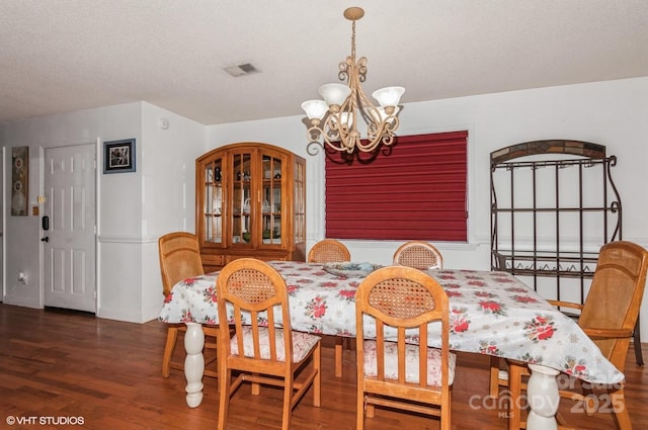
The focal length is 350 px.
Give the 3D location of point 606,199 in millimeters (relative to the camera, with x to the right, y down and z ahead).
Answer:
(2516, -135, 3082)

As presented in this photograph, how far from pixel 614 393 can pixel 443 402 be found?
0.89 metres

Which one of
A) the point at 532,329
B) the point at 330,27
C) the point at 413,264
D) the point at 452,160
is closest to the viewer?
the point at 532,329

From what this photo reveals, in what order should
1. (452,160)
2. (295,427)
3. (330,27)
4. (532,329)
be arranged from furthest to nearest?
(452,160) > (330,27) > (295,427) > (532,329)

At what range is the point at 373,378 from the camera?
1.53m

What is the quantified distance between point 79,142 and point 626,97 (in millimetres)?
5517

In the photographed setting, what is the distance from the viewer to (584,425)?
72.4 inches

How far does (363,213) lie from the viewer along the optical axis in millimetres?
3877

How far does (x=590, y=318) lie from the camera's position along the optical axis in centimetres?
176

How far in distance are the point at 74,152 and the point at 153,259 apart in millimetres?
1595

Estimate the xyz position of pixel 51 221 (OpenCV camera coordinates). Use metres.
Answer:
(-3.24, 0.07, 4.11)

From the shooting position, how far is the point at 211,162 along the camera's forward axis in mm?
4059

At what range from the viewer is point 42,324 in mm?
3564

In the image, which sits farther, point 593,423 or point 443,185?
point 443,185

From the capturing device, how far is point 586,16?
6.79 ft

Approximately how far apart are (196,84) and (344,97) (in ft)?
5.67

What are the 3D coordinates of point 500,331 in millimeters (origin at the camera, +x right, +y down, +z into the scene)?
(740, 487, 1451)

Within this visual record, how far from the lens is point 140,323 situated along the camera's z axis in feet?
11.8

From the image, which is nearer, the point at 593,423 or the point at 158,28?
the point at 593,423

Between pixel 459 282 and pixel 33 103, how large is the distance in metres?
4.45

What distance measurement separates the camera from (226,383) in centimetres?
175

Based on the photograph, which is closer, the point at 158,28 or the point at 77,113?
the point at 158,28

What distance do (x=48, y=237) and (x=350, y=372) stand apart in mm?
3968
